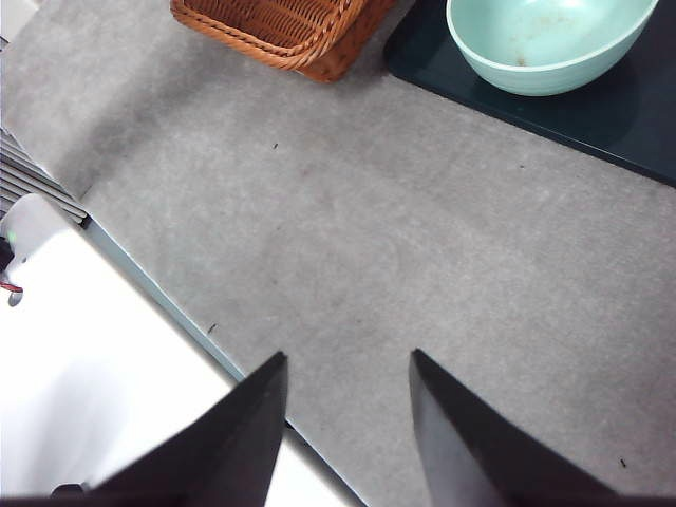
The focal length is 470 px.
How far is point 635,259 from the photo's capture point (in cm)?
26.9

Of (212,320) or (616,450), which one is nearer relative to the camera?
(616,450)

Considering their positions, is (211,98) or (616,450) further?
(211,98)

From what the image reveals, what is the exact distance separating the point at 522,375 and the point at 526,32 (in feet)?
0.78

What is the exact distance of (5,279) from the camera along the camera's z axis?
1.513ft

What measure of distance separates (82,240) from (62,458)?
0.19m

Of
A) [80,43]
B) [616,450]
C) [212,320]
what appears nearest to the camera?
[616,450]

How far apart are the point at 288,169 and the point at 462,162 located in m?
0.14

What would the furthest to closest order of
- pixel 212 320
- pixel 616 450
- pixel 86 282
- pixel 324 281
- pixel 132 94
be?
pixel 132 94 > pixel 86 282 > pixel 212 320 > pixel 324 281 > pixel 616 450

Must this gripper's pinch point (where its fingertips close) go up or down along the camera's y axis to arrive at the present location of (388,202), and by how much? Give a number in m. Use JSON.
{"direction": "up", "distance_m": 0.065}

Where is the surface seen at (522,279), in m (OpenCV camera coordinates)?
(0.106, 0.016, 0.287)

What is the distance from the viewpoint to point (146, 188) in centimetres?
43.6

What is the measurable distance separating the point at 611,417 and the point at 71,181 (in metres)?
0.50

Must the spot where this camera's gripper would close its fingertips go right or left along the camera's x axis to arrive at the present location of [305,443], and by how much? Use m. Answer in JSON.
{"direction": "left", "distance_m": 0.027}

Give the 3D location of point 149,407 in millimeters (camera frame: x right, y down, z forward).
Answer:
(-145, 114, 353)

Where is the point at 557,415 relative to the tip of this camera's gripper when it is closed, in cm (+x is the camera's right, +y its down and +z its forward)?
(11.2, 5.8, 13.3)

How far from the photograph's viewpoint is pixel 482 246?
0.30 m

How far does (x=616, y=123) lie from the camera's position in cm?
29.6

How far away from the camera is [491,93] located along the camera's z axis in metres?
0.34

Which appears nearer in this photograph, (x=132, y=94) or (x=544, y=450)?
(x=544, y=450)

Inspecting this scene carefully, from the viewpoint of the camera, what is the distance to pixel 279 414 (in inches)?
4.29

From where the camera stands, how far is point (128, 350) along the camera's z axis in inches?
14.92

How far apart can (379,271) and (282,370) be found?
8.41 inches

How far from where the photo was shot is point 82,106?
1.697ft

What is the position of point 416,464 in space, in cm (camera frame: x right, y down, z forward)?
(4.0, 12.2, 27.4)

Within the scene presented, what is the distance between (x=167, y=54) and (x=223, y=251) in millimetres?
250

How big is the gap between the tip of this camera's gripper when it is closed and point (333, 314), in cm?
20.2
